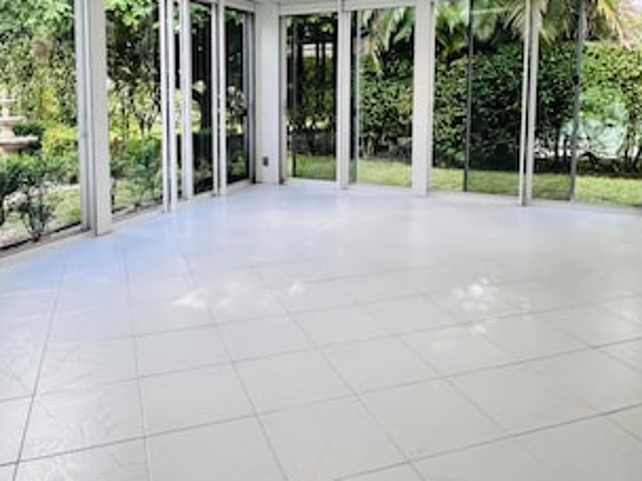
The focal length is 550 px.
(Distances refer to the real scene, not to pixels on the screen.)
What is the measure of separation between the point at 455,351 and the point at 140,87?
13.3ft

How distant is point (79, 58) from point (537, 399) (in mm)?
4315

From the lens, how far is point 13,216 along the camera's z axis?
14.3 feet

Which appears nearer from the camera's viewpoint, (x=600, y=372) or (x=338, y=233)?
(x=600, y=372)

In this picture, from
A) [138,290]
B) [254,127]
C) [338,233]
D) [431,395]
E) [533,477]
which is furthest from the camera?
[254,127]

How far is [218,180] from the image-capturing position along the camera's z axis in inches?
272

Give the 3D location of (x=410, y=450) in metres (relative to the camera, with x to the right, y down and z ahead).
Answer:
(0.32, 0.76, 2.29)

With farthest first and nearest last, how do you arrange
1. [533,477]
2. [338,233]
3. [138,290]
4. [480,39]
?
[480,39], [338,233], [138,290], [533,477]

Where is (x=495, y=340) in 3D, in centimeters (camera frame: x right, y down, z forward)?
(92, 49, 318)

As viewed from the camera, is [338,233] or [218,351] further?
[338,233]

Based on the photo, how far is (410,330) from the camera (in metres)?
3.29

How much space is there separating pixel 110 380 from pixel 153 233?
2679mm

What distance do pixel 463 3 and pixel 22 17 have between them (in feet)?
15.9

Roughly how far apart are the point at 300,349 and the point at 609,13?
207 inches

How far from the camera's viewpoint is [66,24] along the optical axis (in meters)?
4.39

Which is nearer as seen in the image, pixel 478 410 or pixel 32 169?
pixel 478 410

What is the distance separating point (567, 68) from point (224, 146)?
415 cm

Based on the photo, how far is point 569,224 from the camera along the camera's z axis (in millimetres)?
5662

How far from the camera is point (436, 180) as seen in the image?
7034 mm

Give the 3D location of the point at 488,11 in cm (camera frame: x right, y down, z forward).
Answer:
(197, -274, 621)

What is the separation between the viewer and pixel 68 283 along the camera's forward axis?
12.8ft

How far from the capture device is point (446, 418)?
2.50m

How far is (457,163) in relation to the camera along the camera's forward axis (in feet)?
22.7
